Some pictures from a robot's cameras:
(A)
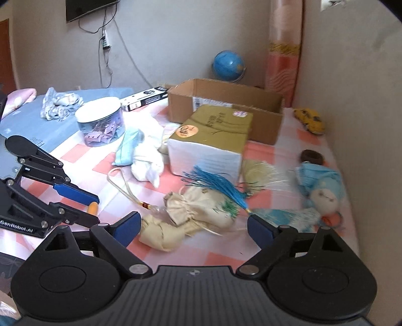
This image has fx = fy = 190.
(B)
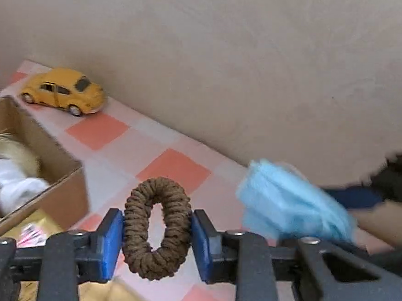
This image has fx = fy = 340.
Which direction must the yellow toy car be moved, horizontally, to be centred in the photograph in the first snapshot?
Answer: Left
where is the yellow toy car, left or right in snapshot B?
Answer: Left
